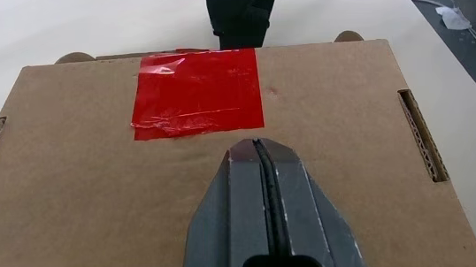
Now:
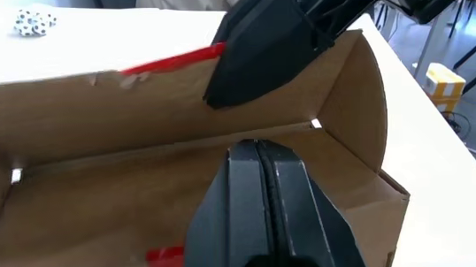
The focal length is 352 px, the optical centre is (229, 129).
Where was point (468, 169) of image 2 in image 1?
out of view
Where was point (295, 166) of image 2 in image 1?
on the gripper
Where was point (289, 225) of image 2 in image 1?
on the gripper
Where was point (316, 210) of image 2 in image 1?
on the gripper
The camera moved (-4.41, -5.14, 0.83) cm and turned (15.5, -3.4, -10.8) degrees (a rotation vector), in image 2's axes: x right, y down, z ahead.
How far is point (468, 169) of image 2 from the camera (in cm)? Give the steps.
Same point in image 1: out of view, so can't triangulate
Depth: about 30.8 cm
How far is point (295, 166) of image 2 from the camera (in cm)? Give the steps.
Same point in image 1: it moves with the camera, so can't triangulate
Depth: about 7.4 cm
